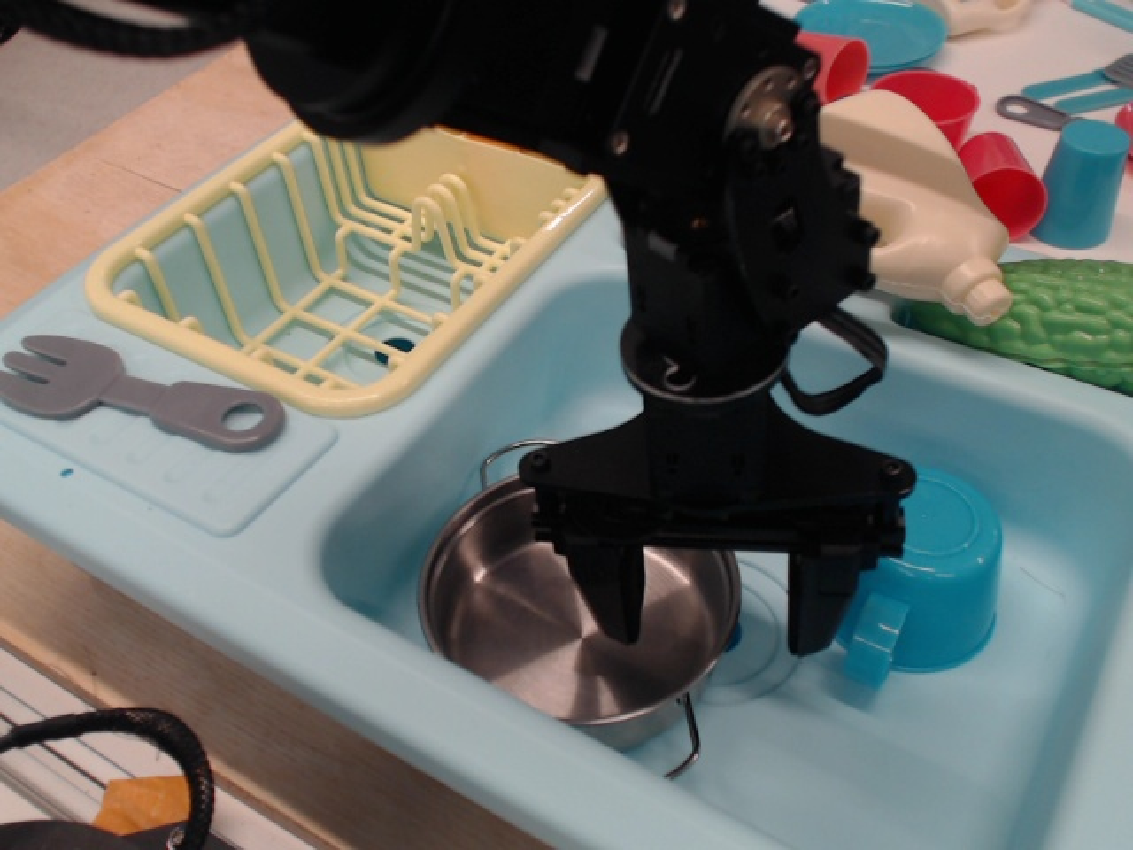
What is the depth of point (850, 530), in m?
0.28
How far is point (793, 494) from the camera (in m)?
0.27
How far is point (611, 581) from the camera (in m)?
0.30
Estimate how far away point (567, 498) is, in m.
0.29
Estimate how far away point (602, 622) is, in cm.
31.6
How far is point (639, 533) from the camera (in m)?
0.30
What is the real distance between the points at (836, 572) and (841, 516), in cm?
1.5
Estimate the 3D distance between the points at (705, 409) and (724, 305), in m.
0.03
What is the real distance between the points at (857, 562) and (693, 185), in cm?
12.8
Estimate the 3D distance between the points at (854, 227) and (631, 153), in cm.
7.0
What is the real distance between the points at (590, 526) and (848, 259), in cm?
10.2
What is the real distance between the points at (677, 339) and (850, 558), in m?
0.08
